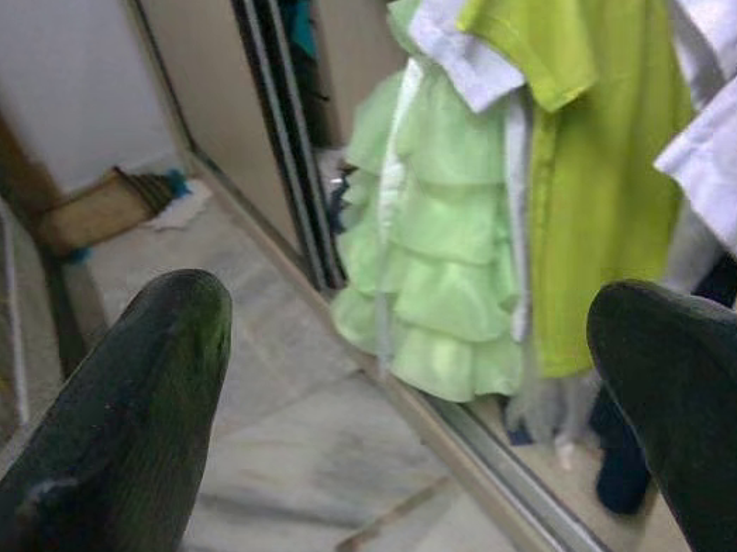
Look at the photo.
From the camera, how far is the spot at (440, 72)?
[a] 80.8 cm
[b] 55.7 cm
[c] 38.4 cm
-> [b] 55.7 cm
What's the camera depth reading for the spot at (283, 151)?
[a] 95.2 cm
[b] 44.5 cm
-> [a] 95.2 cm
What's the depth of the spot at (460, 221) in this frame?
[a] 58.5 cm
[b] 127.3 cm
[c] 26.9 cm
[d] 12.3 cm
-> [a] 58.5 cm
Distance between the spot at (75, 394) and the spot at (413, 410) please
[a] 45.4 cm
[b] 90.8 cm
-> [b] 90.8 cm
